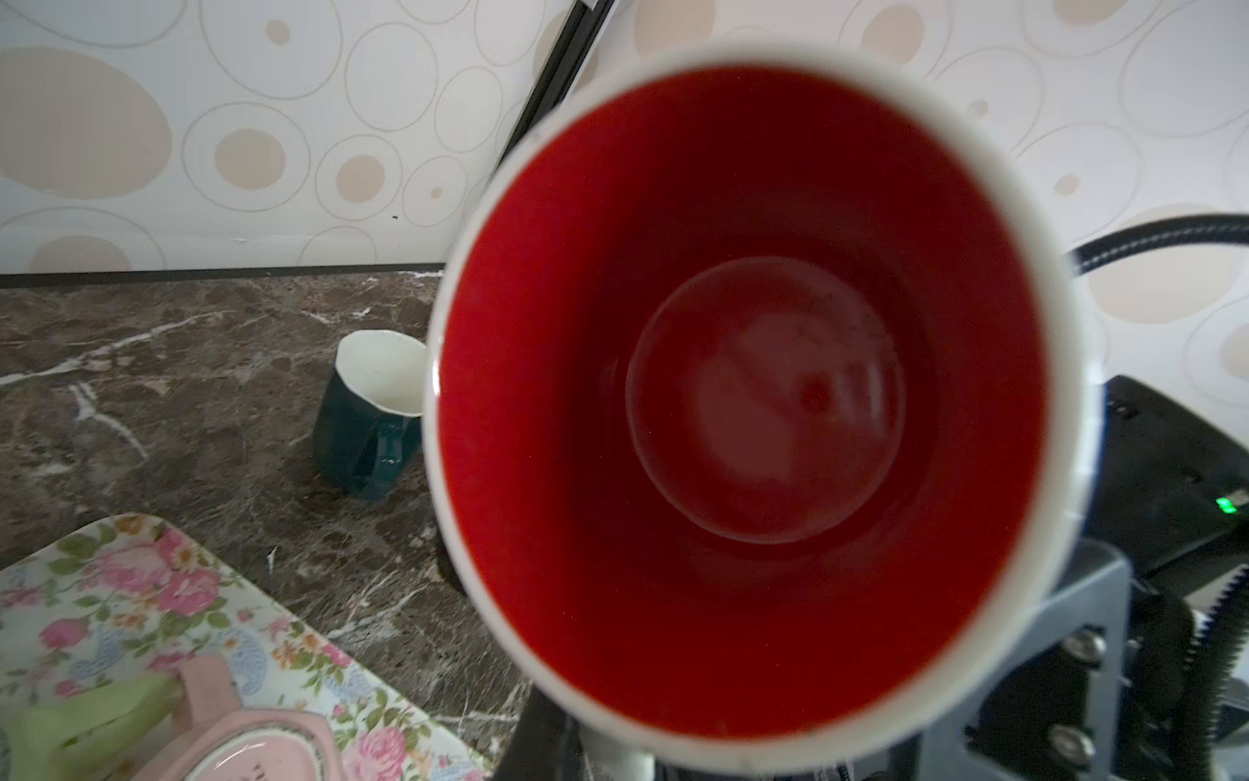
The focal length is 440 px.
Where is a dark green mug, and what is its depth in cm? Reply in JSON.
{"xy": [369, 422], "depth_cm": 30.2}
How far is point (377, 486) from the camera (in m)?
0.30
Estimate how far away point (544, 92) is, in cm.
60.6
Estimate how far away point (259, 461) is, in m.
0.34
